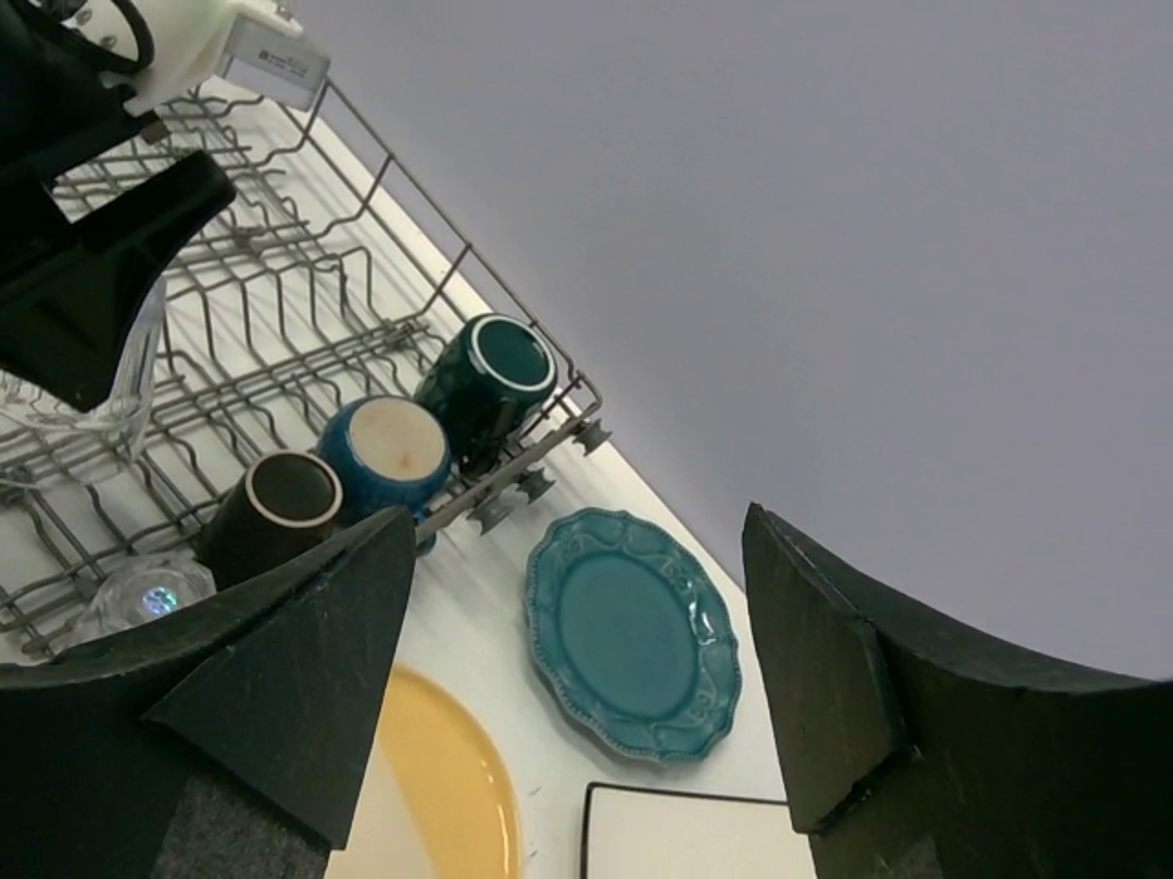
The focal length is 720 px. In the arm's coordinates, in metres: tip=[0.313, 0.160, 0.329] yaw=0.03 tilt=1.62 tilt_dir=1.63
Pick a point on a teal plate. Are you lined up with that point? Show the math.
Teal plate: at (633, 641)
Where the gripper would land if it went straight down: (231, 848)
Error right in the picture ≈ 0.241 m
Error up in the picture ≈ 0.178 m
Picture right, in the arm's axes = (cos(yaw), sin(yaw)) = (cos(0.03), sin(0.03)) = (1.000, 0.030)
Picture up, in the arm's axes = (-sin(yaw), cos(yaw)) = (-0.030, 1.000)
Move = error right × picture right + error up × picture up = 0.241 × (1.000, 0.030) + 0.178 × (-0.030, 1.000) = (0.236, 0.185) m
New position = tip + move = (0.313, 0.160) + (0.236, 0.185) = (0.549, 0.345) m
Distance to move = √(0.236² + 0.185²) = 0.300 m
Lined up (within 0.02 m)? 0.300 ≥ 0.02, so no
